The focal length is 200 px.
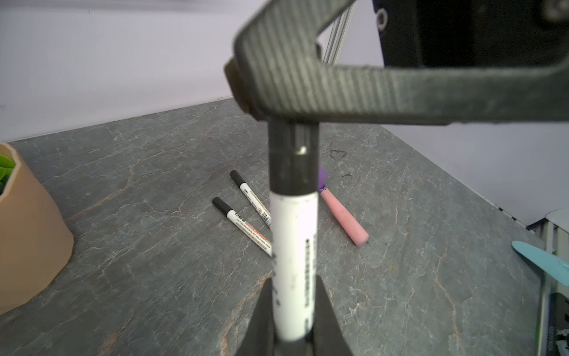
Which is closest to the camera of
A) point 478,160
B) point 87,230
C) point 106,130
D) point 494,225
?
point 87,230

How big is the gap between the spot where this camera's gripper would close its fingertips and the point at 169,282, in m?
0.223

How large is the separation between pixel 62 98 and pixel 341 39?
2.412 feet

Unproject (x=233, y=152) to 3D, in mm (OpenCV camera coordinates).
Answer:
(-113, -44, 412)

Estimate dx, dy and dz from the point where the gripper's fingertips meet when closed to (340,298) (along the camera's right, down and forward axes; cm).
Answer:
(7.2, 10.6, 17.9)

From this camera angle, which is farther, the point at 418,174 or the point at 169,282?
the point at 418,174

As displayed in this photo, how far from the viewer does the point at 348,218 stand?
0.330 metres

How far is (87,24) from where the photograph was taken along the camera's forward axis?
32.6 centimetres

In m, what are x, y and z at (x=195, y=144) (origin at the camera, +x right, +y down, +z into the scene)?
(-0.188, -0.058, 0.404)

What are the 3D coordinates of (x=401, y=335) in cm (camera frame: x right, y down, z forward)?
(14.6, 19.4, 25.9)

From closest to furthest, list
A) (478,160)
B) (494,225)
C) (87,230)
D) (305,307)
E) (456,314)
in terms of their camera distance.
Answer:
(305,307) → (87,230) → (456,314) → (494,225) → (478,160)

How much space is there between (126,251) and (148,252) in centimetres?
2.7

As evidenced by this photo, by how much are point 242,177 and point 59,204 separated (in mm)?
253

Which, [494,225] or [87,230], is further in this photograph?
[494,225]

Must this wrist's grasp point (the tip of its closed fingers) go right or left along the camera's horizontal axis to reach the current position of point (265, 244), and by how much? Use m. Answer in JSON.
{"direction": "left", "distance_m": 0.032}

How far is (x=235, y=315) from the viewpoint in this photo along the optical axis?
0.238 metres

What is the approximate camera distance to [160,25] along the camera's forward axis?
0.383 meters

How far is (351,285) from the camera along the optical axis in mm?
287

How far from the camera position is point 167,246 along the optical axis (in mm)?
272

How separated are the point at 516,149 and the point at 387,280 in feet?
1.522

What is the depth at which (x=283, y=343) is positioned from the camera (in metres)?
0.061

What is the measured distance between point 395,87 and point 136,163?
0.420 metres

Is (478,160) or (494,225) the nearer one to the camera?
(494,225)

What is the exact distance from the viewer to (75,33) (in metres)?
0.324

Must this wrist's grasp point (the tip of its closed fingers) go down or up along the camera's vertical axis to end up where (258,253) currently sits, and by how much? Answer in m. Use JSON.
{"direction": "down", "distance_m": 0.056}

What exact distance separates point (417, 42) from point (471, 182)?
65.4 centimetres

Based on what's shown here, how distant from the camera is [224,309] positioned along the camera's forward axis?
24.0cm
